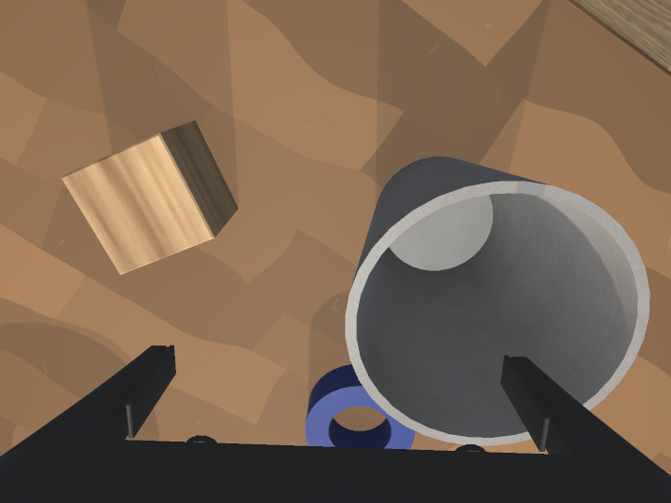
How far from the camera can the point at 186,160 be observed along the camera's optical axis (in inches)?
7.45

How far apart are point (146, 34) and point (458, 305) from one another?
17.1cm

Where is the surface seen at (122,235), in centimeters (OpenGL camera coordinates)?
(-8.2, 0.6, -18.9)

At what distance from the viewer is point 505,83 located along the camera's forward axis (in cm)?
20.5

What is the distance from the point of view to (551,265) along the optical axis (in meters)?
0.172

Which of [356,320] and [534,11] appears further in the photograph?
[534,11]

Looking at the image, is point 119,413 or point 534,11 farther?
point 534,11

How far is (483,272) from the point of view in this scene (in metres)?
0.214

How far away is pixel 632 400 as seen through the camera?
0.258 m

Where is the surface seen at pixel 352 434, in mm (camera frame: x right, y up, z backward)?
(9, -100, -268)

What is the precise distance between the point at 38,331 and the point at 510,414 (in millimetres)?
234

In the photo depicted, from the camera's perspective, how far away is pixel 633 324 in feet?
0.429

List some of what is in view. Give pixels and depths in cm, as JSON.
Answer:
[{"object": "cup", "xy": [488, 298], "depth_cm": 20.0}, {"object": "block", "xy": [154, 197], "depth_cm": 18.3}]

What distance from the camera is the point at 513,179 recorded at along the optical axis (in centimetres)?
12.2

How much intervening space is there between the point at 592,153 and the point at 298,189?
0.130 meters

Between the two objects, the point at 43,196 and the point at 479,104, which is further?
the point at 43,196

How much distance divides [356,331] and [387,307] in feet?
0.167

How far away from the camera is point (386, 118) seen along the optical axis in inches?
8.32
